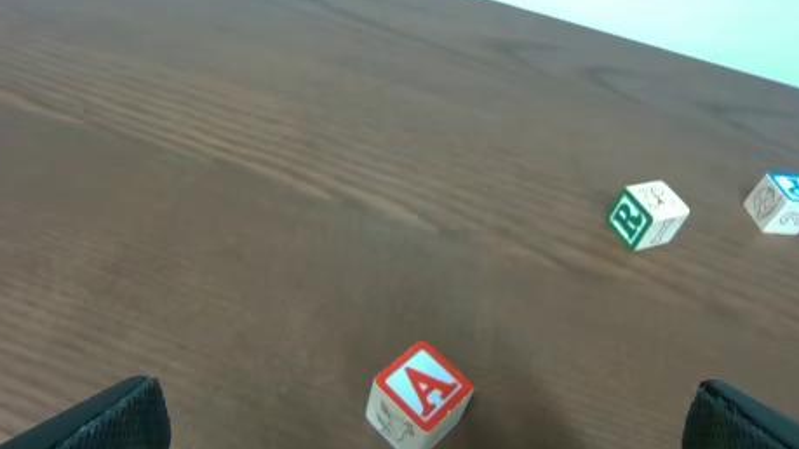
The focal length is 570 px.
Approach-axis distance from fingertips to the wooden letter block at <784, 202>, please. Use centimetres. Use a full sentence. The approach depth from the fingertips to the wooden letter block at <784, 202> is about 26.0 centimetres.
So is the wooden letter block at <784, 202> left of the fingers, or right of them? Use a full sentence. To reach the wooden letter block at <784, 202>, the hand has to go right.
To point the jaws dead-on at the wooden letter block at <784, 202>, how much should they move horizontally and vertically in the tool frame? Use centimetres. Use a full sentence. To line the gripper up with the wooden letter block at <784, 202> in its own frame, it should move 23.5 centimetres right and 8.4 centimetres down.
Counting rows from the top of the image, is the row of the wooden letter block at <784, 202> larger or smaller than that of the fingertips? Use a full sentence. The row number is smaller for the wooden letter block at <784, 202>.
